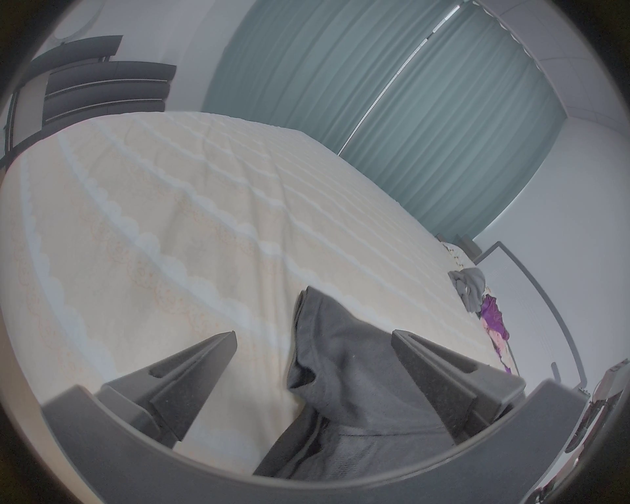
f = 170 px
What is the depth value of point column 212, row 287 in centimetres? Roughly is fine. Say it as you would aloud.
eleven centimetres
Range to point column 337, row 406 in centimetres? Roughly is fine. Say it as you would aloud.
nine centimetres
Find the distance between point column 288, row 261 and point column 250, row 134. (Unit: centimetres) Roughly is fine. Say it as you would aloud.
forty-four centimetres
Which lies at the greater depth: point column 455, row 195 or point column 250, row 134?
point column 455, row 195
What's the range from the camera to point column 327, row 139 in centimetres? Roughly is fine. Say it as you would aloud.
one hundred thirty-two centimetres
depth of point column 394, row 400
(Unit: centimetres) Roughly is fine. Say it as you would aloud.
eleven centimetres
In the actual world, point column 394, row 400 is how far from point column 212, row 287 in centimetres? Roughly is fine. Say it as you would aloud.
eighteen centimetres
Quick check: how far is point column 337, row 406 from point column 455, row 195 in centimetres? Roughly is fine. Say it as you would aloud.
one hundred ninety centimetres
